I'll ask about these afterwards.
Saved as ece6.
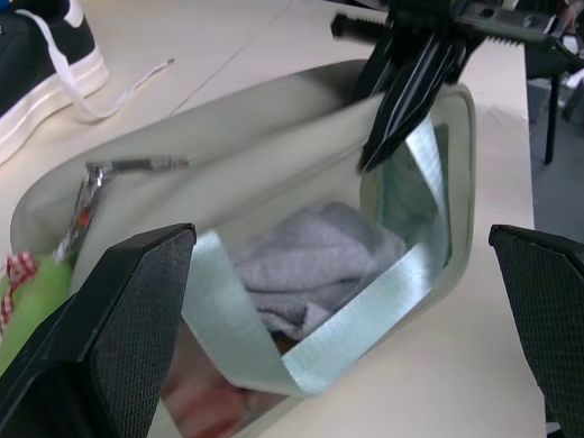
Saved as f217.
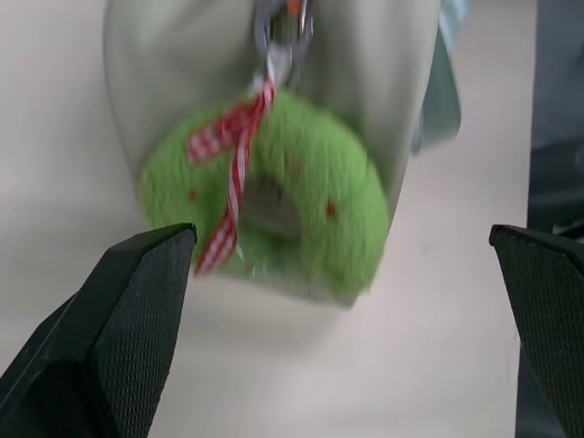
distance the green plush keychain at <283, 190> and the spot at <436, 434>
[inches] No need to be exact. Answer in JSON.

{"estimate_in": 6}

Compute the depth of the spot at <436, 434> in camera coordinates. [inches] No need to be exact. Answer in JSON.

{"estimate_in": 8}

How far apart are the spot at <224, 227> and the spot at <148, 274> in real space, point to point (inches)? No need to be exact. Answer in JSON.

{"estimate_in": 2}

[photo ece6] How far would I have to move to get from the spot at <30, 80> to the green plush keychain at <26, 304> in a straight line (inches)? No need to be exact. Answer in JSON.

{"estimate_in": 14}

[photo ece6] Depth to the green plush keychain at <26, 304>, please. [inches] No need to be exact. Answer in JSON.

{"estimate_in": 6}

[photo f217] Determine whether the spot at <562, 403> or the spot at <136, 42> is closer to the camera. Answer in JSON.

{"estimate": "spot at <562, 403>"}

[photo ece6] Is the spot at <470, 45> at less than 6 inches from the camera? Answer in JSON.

{"estimate": false}

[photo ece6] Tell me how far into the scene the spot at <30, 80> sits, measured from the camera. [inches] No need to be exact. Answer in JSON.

{"estimate_in": 16}

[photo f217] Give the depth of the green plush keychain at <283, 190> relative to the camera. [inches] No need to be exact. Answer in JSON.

{"estimate_in": 5}

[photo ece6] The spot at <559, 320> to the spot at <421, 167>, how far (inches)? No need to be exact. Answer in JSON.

{"estimate_in": 6}

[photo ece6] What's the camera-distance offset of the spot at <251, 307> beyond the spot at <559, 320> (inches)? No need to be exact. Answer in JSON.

{"estimate_in": 4}

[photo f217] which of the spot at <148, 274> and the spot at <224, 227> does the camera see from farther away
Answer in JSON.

{"estimate": "spot at <224, 227>"}

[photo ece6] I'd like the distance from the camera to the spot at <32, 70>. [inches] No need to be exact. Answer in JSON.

{"estimate_in": 16}

